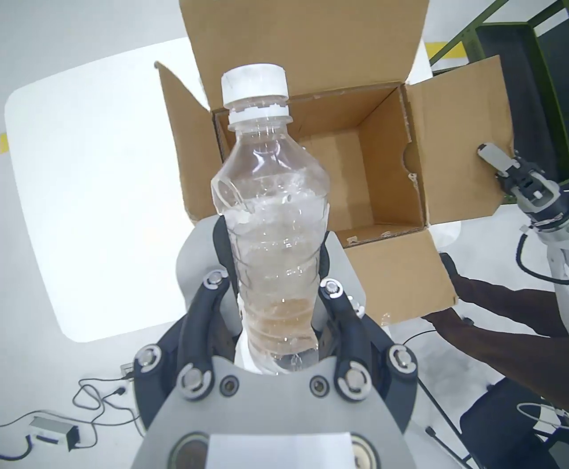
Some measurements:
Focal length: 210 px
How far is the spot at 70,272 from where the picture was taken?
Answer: Roughly 44.7 cm
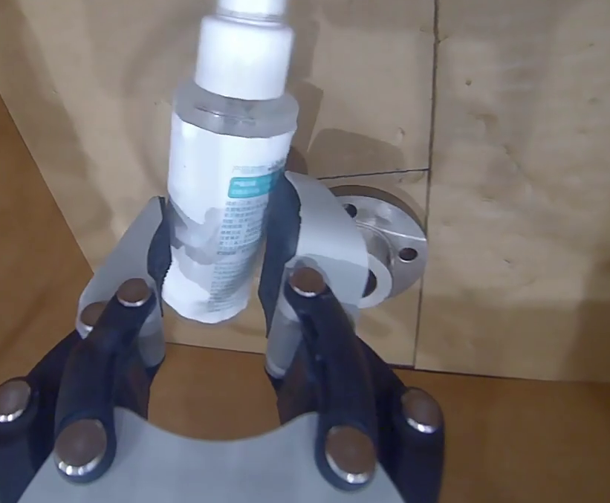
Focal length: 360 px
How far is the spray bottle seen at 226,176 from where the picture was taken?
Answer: Roughly 9.6 cm
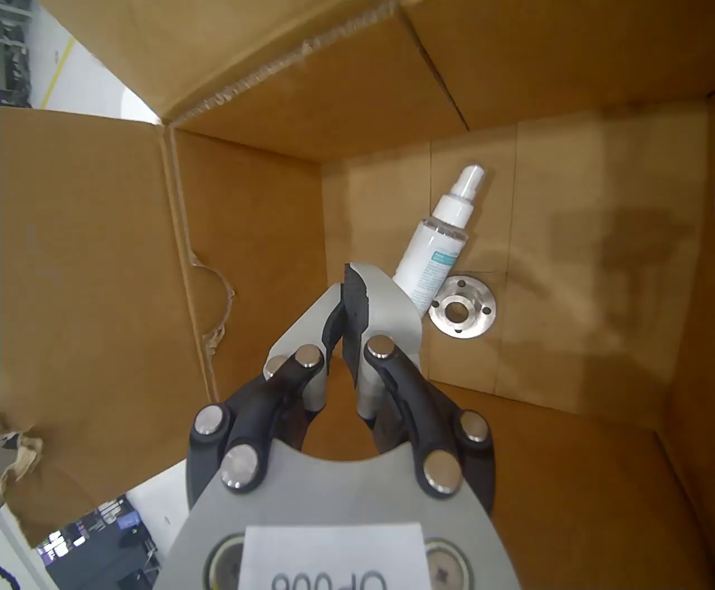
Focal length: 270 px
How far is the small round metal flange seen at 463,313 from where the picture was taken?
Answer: Roughly 22.3 cm
